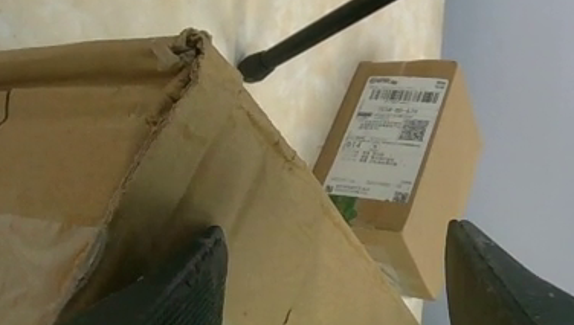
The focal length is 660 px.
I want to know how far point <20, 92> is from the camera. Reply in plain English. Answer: Estimated at 169 millimetres.
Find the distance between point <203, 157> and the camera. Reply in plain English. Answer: Around 144 millimetres.
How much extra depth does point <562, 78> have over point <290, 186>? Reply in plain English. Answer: 614 millimetres behind.
